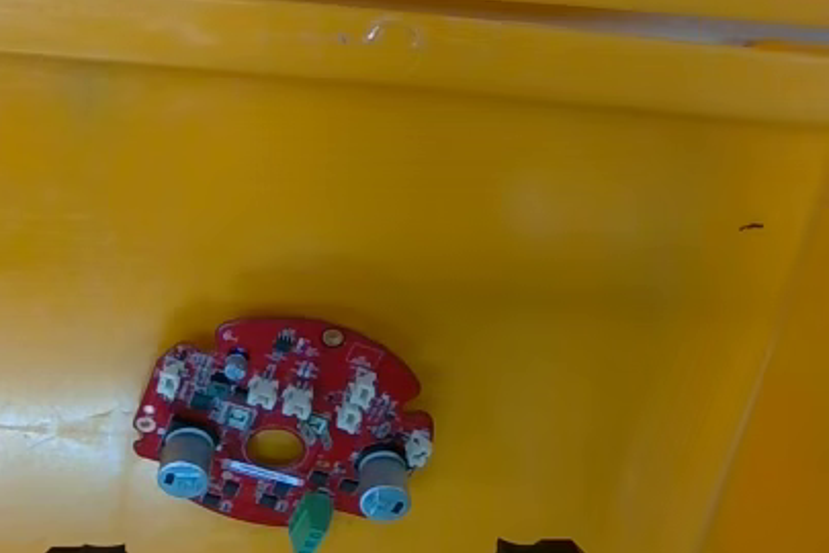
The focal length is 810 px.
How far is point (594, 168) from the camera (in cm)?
23.6
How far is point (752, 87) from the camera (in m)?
0.216
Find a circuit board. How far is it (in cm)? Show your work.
Location: (328, 398)
Edges: (138, 413), (432, 431)
Size in pixels = sqrt((432 - 138)^2 + (431 - 413)^2) = 295 px
Physical size: about 9.2 cm
Distance = focal length * physical size / size in pixels = 810 * 9.2 / 295 = 25.3 cm
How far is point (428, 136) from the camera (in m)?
0.230
